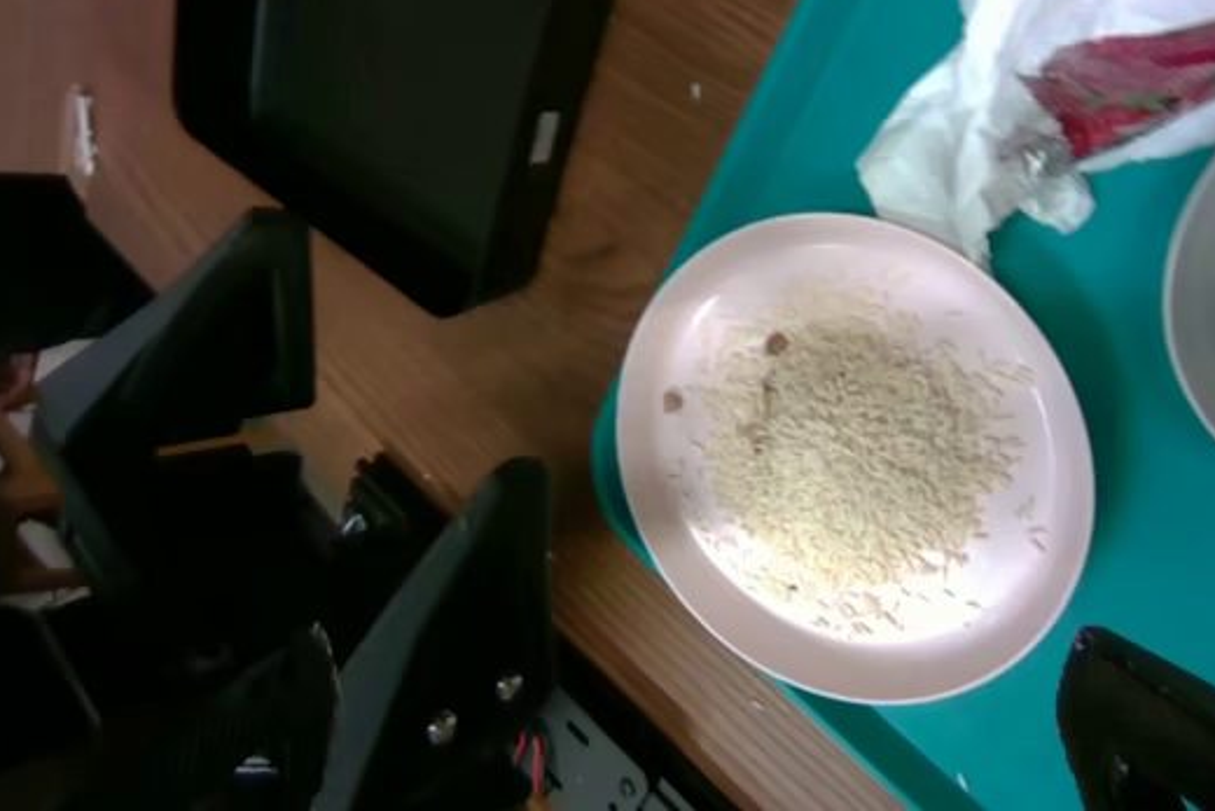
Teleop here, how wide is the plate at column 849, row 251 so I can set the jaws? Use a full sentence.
The real width of the plate at column 849, row 251 is roughly 19 cm.
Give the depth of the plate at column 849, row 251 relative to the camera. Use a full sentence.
From where the picture was taken, the plate at column 849, row 251 is about 27 cm away.
